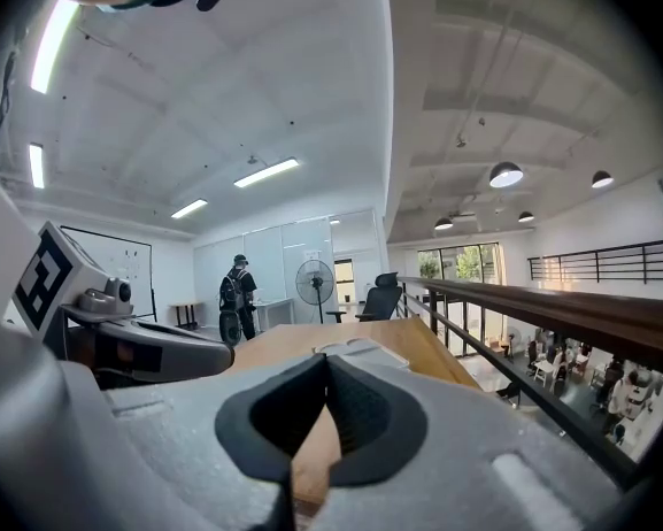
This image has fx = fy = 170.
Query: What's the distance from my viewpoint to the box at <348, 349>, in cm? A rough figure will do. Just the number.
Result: 51
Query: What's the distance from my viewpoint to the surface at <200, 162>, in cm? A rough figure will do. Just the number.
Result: 270
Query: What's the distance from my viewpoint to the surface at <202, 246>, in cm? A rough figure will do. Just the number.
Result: 440
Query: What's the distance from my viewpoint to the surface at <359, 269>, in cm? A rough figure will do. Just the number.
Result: 607
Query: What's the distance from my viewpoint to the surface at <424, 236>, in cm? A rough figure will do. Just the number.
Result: 545
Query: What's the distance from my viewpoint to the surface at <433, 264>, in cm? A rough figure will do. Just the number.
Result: 572
